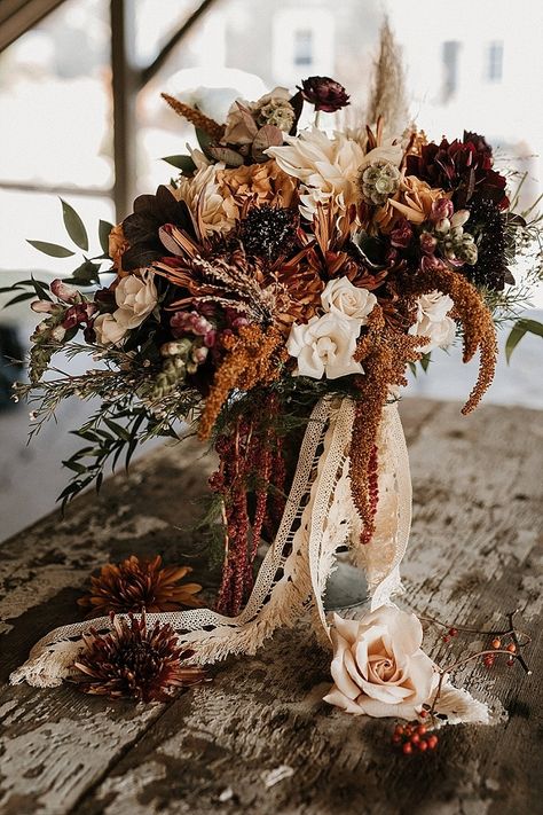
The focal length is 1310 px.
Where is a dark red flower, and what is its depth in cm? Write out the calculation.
Position in the image: (135, 661)
Edge pixels: (77, 659), (201, 668)
Size in pixels = √((201 − 77)² + (668 − 659)²) = 124 px
Actual size ≈ 9.1 cm
Depth = focal length × actual size ÷ size in pixels = 1310 × 9.1 ÷ 124 = 96.1 cm
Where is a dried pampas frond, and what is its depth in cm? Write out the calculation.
Position in the image: (388, 86)
Edge pixels: (386, 17), (390, 135)
Size in pixels = √((390 − 386)² + (135 − 17)²) = 118 px
Actual size ≈ 10.0 cm
Depth = focal length × actual size ÷ size in pixels = 1310 × 10.0 ÷ 118 = 111.0 cm
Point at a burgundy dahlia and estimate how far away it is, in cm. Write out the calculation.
Position in the image: (461, 171)
Edge pixels: (408, 156), (504, 188)
Size in pixels = √((504 − 408)² + (188 − 156)²) = 101 px
Actual size ≈ 7.7 cm
Depth = focal length × actual size ÷ size in pixels = 1310 × 7.7 ÷ 101 = 99.9 cm
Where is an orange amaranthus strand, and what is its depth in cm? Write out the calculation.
Position in the image: (372, 400)
Edge pixels: (363, 542), (379, 306)
Size in pixels = √((379 − 363)² + (542 − 306)²) = 237 px
Actual size ≈ 17.4 cm
Depth = focal length × actual size ÷ size in pixels = 1310 × 17.4 ÷ 237 = 96.2 cm
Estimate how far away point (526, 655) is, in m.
1.021
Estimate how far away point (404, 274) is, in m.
0.975
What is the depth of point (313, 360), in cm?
94.4
